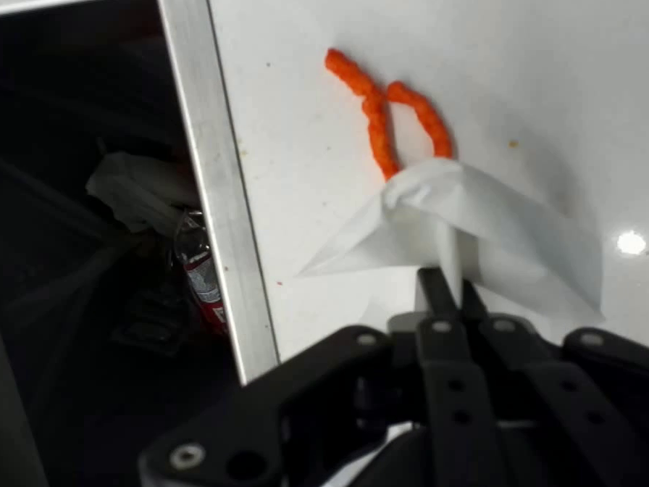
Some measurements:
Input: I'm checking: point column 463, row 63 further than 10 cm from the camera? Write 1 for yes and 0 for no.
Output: 1
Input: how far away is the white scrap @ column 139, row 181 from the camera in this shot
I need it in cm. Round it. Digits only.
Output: 54
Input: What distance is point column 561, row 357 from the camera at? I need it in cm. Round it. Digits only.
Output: 12
